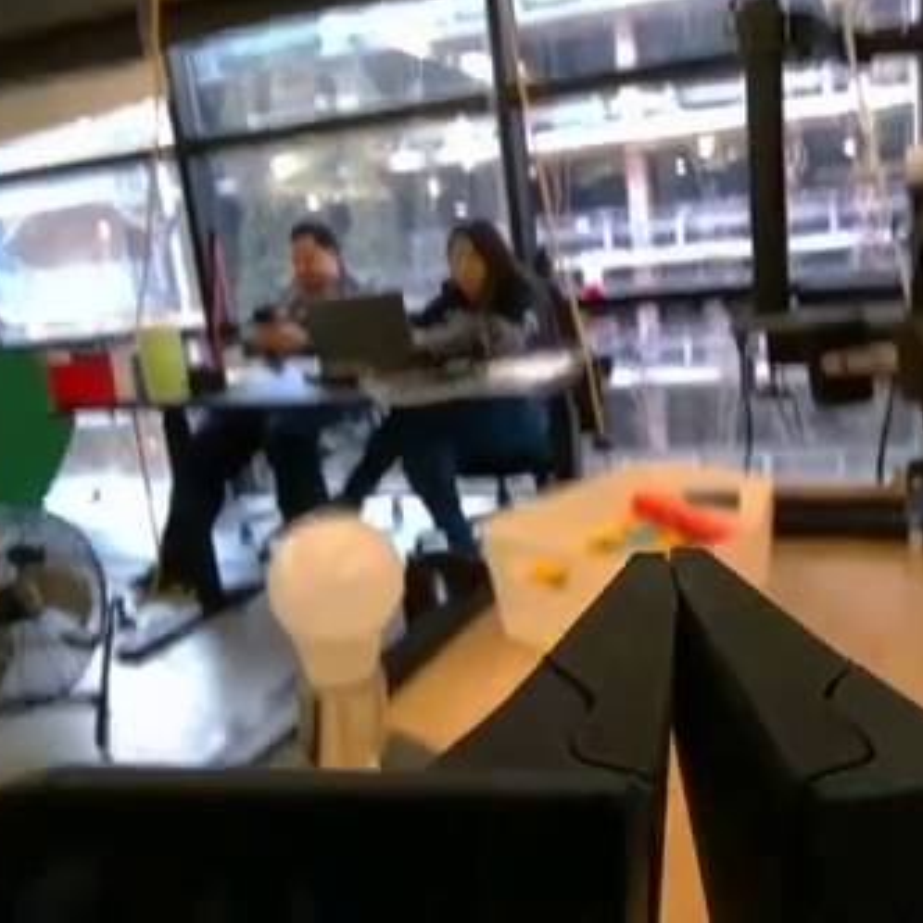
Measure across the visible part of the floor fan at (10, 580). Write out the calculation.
True size ≈ 55.4 cm
Edges: (1, 711), (15, 509)
Apparent size = √((15 − 1)² + (711 − 509)²) = 202 px
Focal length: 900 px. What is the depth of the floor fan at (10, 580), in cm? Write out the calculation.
Depth = focal length × true size / apparent size = 900 × 55.4 / 202 = 246.8 cm
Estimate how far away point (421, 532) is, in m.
2.629
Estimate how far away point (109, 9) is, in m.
3.323
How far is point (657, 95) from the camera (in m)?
2.922
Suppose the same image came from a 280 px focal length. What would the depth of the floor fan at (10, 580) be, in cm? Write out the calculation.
Depth = focal length × true size / apparent size = 280 × 55.4 / 202 = 76.8 cm
